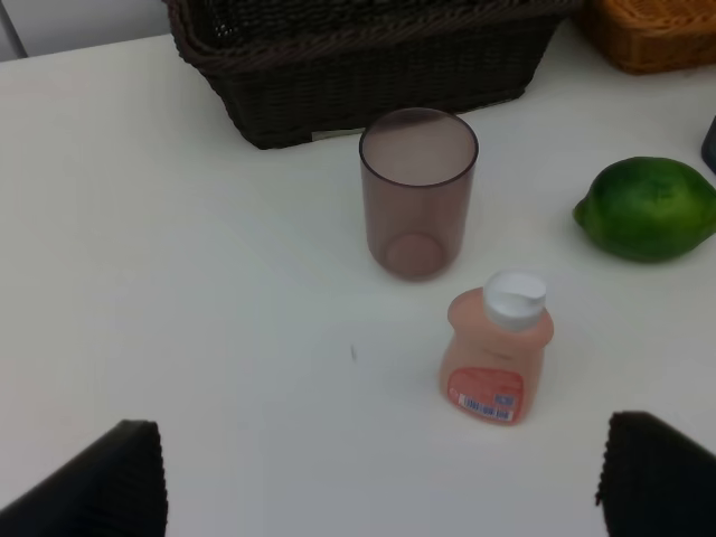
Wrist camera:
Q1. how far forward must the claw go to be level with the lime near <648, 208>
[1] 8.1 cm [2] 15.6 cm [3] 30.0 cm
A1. [3]

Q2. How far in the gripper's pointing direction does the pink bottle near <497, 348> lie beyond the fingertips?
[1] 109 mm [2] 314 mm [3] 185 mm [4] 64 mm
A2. [3]

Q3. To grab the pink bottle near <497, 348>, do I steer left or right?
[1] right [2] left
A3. [1]

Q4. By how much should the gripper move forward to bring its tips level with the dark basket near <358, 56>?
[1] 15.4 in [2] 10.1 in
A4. [1]

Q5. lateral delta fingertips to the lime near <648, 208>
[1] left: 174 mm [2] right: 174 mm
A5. [2]

